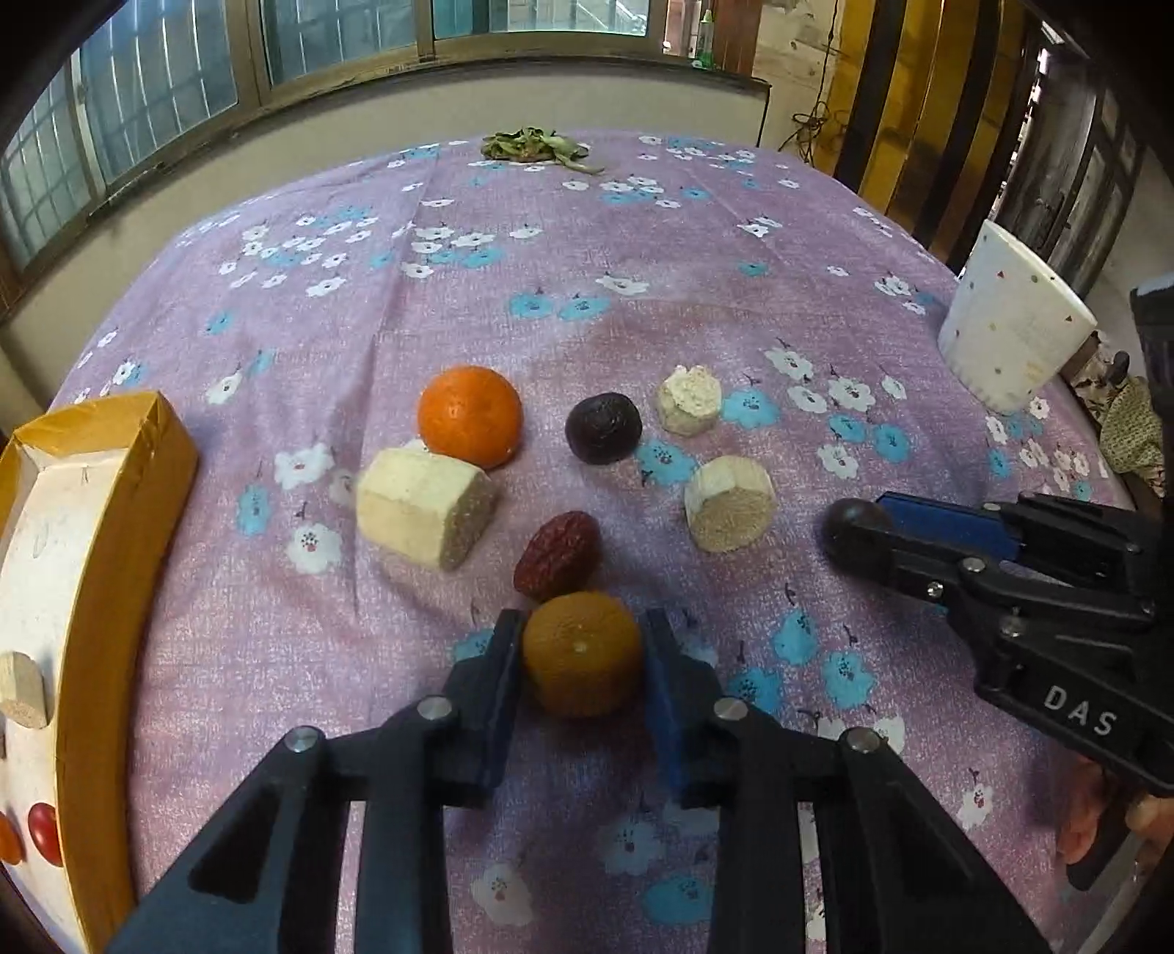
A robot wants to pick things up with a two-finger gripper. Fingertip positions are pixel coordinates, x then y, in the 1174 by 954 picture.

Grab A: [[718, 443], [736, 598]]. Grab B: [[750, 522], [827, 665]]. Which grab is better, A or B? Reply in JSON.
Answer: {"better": "A", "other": "finger_hits_object"}

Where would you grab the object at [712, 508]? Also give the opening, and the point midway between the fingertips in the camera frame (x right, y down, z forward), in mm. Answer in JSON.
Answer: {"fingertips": [[650, 514], [786, 515]], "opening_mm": 48, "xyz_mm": [46, 3, 140]}

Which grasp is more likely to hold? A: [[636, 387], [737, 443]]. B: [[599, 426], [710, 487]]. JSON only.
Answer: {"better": "A", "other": "misses"}

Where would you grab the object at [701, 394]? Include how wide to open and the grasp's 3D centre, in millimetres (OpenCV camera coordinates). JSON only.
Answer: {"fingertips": [[631, 393], [741, 429]], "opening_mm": 44, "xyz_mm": [41, -36, 165]}

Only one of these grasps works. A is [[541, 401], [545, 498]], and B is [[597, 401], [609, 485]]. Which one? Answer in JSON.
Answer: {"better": "B", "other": "slips"}

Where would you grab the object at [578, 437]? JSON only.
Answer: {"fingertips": [[566, 409], [631, 476]]}

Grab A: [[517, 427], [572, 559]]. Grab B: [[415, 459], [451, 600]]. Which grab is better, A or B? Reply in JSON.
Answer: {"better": "B", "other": "misses"}

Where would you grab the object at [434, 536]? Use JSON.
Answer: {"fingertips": [[393, 625], [460, 443]]}

